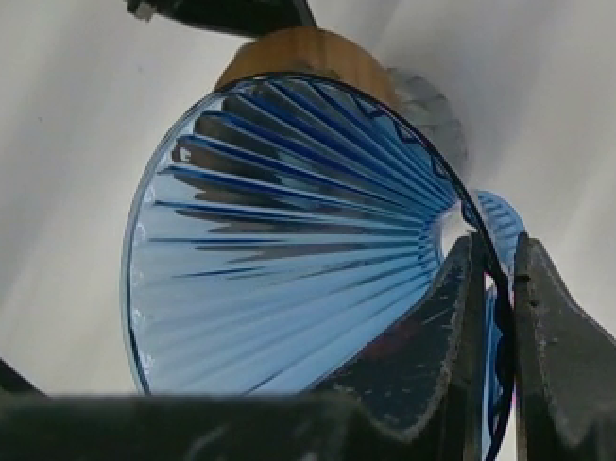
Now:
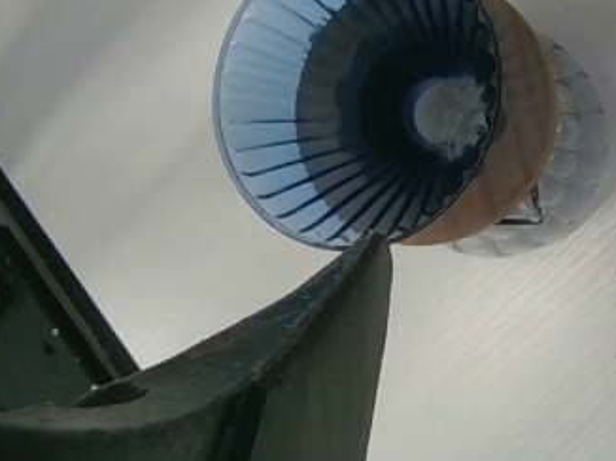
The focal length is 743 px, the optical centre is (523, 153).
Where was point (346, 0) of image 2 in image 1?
moved
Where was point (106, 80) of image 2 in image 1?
[49, 227]
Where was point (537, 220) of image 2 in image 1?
hidden
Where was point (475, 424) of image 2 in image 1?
hidden
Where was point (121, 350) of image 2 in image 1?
hidden
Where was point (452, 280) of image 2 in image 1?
hidden
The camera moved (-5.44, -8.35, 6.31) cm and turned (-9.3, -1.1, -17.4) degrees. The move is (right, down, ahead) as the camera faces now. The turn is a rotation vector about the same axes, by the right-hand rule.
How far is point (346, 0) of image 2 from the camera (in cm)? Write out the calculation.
Same point in image 1: it moved, so can't triangulate
Depth ≈ 24.5 cm
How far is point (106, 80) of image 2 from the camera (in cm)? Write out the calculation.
Same point in image 1: (49, 227)
Lens distortion: too large to triangulate
Depth ≈ 43.9 cm
